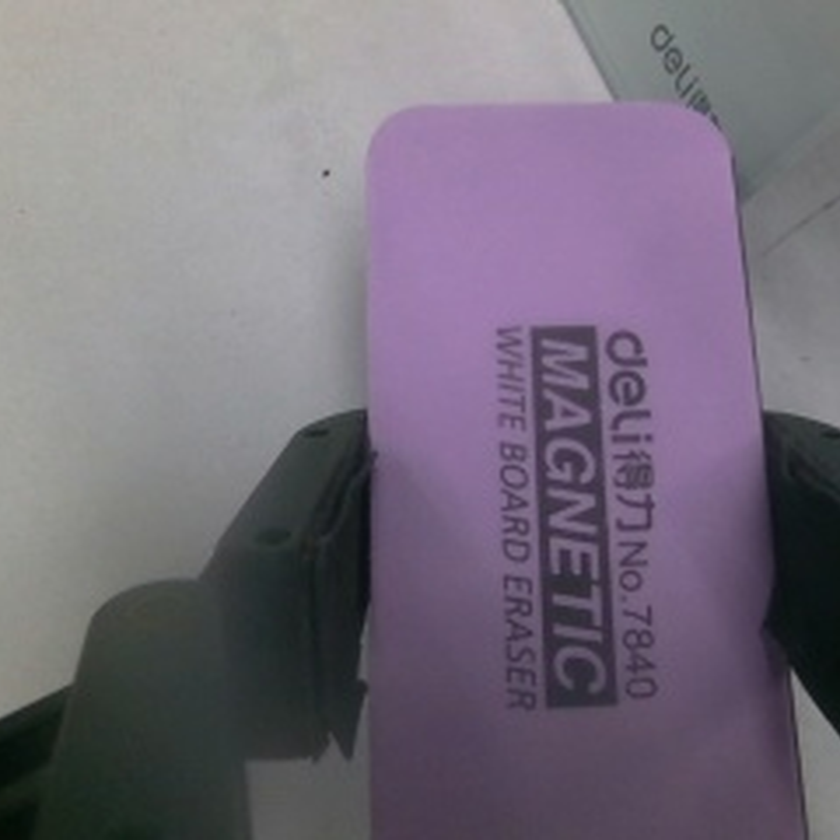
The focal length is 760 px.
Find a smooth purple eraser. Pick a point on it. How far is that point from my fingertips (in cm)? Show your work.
Where the fingertips would meet: pixel (555, 463), depth ~ 11.2 cm
Smooth purple eraser: pixel (582, 691), depth ~ 8.1 cm
Forward = object depth - fingertip depth = 8.1 - 11.2 = -3.1 cm
Right of the fingertips ~ 0.0 cm
Down from the fingertips ~ 2.2 cm
Distance = sqrt(forward**2 + right**2 + down**2) = sqrt((-3.1)**2 + 0.0**2 + 2.2**2) = 3.8 cm
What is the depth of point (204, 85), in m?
0.13
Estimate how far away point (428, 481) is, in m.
0.09
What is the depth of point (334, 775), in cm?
10.7
